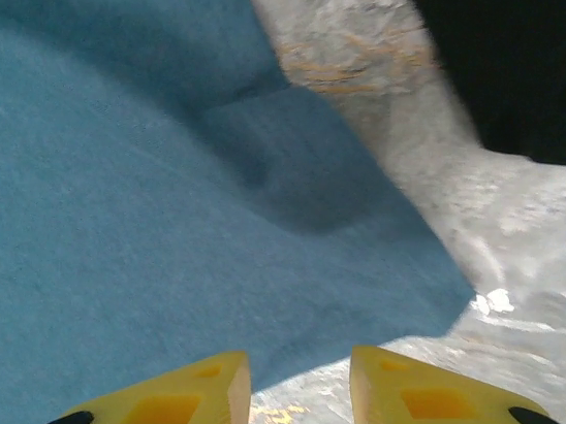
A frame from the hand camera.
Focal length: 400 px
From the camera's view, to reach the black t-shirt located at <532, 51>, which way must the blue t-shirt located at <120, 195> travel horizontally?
Right
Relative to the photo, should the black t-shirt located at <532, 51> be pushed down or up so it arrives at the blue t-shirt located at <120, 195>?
Down
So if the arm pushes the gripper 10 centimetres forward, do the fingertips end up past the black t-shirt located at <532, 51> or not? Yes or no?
Yes
